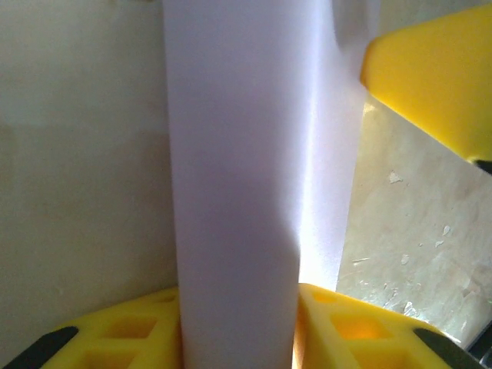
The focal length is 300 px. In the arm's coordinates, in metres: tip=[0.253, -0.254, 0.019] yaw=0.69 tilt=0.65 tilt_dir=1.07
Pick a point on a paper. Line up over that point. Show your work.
Paper: pixel (265, 92)
Going straight down, the gripper lands at: (228, 285)
Offset right in the picture ≈ -0.011 m (as if seen from straight overhead; perspective puts the point's pixel right of the landing spot)
Offset up in the picture ≈ 0.059 m
Picture right, in the arm's axes = (cos(yaw), sin(yaw)) = (cos(0.69), sin(0.69)) = (0.771, 0.637)
Picture up, in the arm's axes = (-sin(yaw), cos(yaw)) = (-0.637, 0.771)
Move = offset right × picture right + offset up × picture up = -0.011 × (0.771, 0.637) + 0.059 × (-0.637, 0.771) = (-0.046, 0.038) m
New position = tip + move = (0.253, -0.254) + (-0.046, 0.038) = (0.207, -0.216) m
Distance to move = √((-0.046)² + 0.038²) = 0.060 m
Lined up already (within 0.02 m)? 0.060 ≥ 0.02, so no
